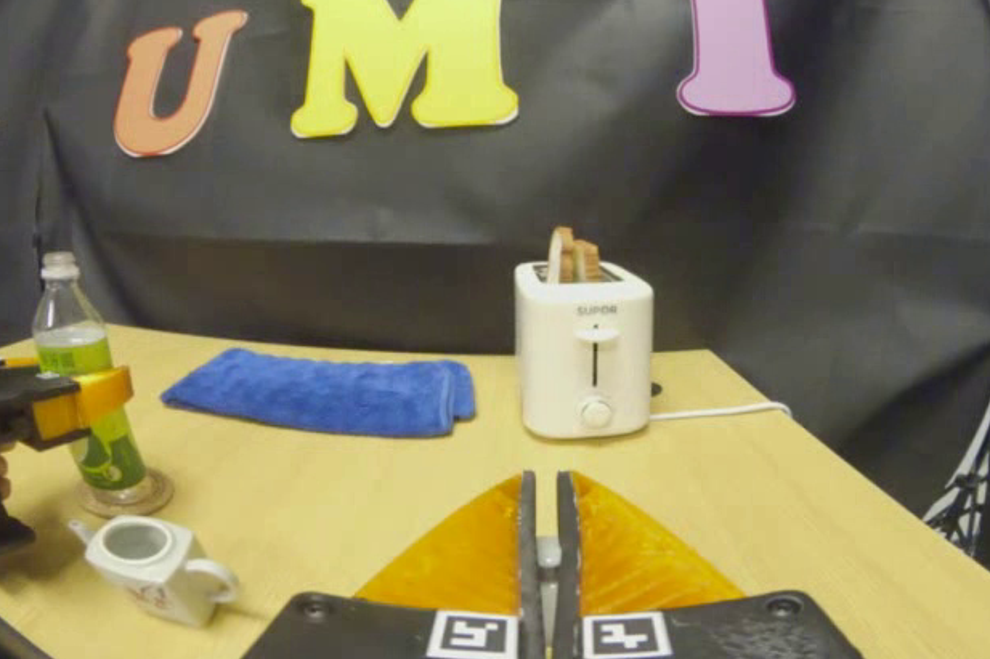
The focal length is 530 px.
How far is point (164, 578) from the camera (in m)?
0.17
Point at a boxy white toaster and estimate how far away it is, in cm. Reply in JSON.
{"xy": [586, 321], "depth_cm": 48.1}
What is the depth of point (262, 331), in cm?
82.3
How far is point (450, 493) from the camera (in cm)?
39.5
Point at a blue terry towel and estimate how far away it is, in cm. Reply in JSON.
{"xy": [300, 393], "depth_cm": 56.7}
